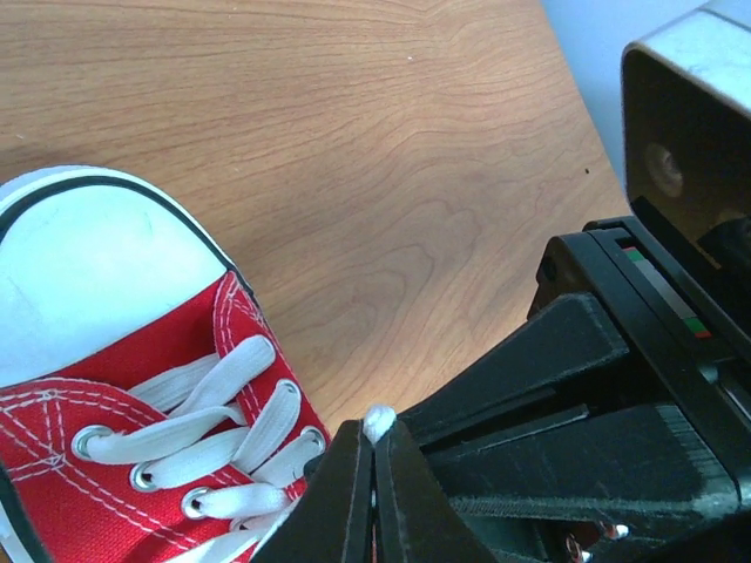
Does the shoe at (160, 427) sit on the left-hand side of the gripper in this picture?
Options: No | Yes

Yes

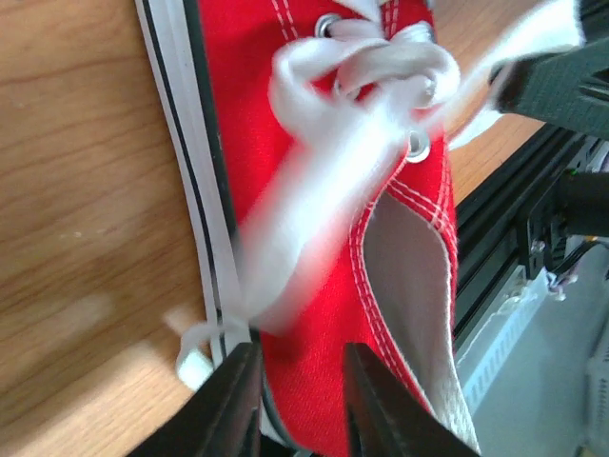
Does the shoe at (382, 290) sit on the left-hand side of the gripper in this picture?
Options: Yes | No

No

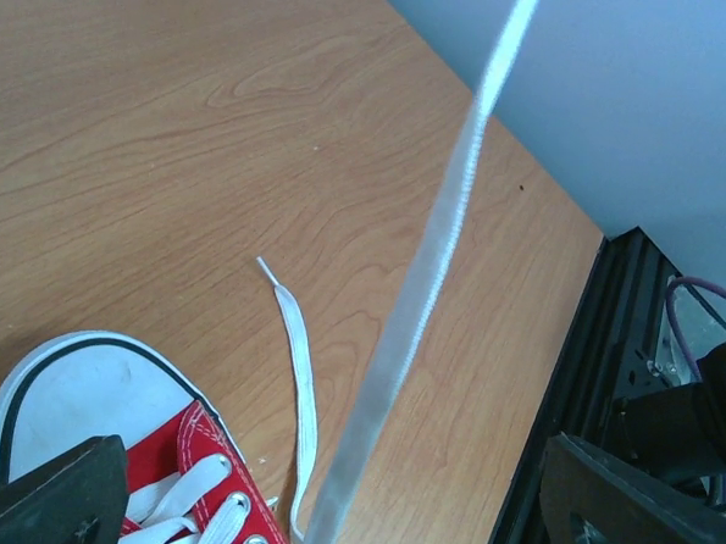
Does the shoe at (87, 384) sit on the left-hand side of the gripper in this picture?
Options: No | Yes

Yes

